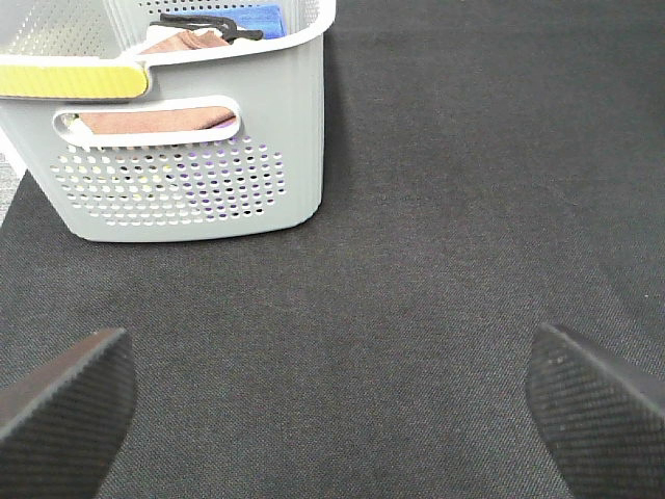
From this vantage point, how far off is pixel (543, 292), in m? 0.399 m
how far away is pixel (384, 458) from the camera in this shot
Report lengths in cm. 32.5 cm
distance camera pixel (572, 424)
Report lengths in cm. 10.0 cm
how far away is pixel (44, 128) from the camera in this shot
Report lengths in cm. 32.6 cm
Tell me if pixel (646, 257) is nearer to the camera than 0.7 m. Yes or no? yes
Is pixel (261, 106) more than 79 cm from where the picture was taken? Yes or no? no
